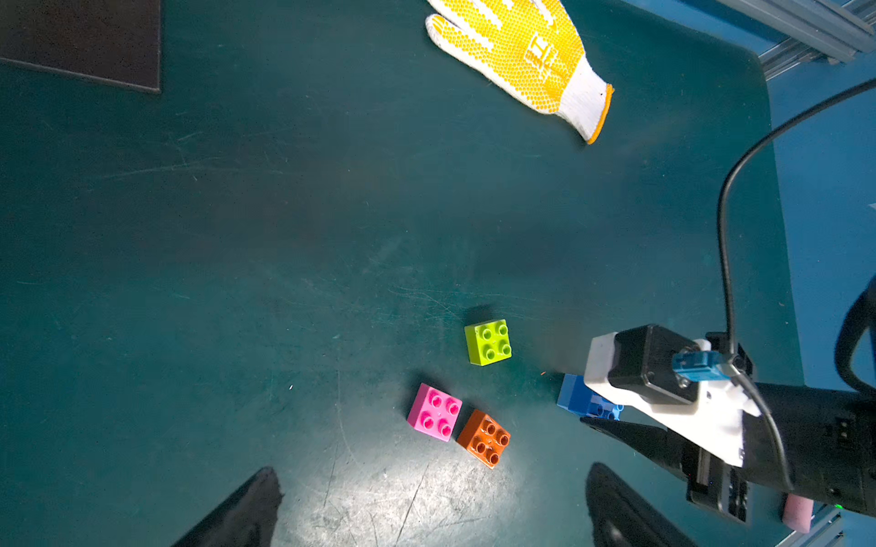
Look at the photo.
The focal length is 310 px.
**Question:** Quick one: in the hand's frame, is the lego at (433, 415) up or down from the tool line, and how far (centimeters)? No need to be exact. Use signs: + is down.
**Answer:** +10

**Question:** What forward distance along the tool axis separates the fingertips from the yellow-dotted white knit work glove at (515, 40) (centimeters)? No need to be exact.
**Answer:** 30

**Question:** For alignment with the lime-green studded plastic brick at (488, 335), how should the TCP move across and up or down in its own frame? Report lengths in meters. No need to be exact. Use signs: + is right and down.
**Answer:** [+0.05, +0.07]

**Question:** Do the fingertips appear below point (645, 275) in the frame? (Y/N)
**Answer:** Y

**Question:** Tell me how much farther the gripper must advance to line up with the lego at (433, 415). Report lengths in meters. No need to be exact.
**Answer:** 0.10

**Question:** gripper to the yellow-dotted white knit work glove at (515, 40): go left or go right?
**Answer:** right

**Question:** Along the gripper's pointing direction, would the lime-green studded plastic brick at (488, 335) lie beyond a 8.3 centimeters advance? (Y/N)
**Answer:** Y

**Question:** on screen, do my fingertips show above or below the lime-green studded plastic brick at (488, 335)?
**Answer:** below

